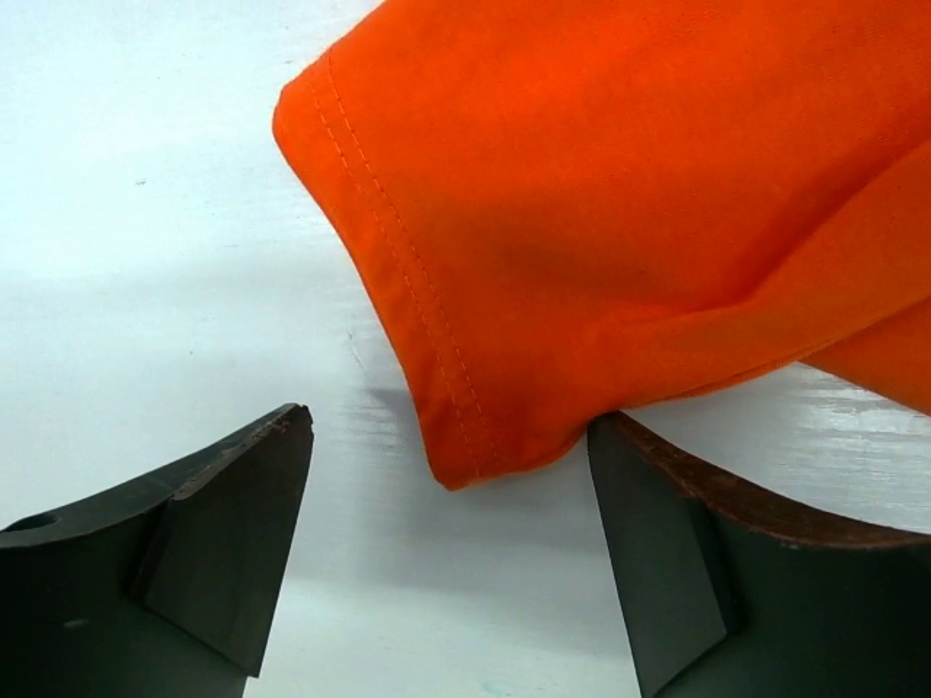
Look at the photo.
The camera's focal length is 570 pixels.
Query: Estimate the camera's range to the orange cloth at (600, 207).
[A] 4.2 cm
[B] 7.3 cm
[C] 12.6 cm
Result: C
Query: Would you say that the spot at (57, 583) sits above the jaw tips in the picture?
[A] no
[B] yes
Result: A
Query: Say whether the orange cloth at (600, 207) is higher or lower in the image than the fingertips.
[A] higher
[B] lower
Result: A
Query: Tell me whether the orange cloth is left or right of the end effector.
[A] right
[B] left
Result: A
